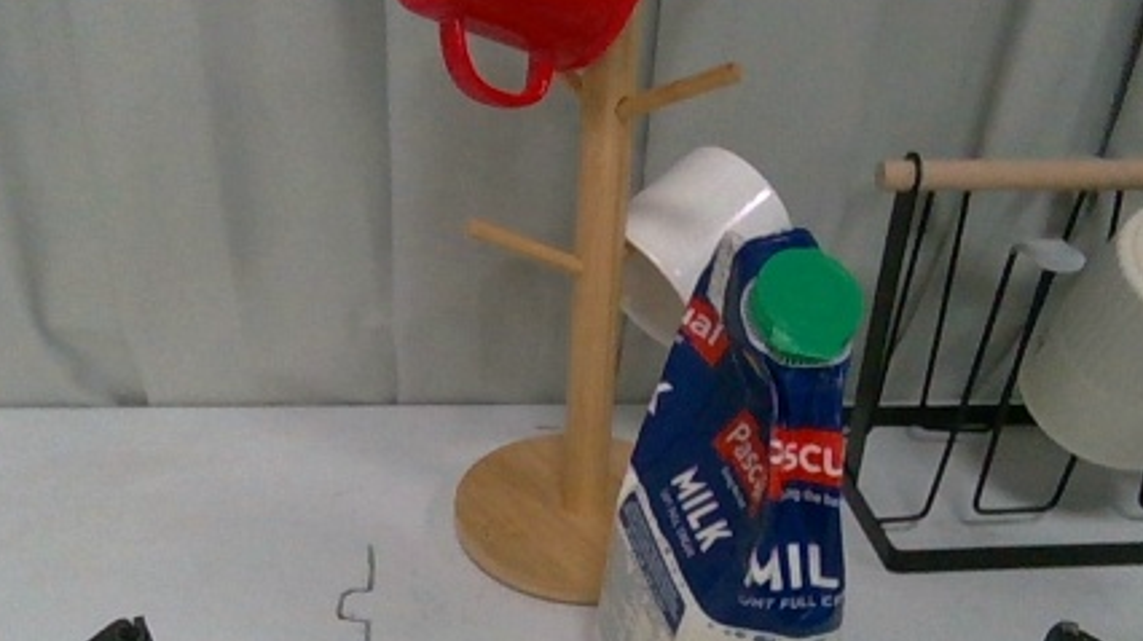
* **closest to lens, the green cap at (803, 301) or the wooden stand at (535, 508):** The green cap
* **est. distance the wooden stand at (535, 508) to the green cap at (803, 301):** 0.25 m
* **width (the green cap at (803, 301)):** 0.03 m
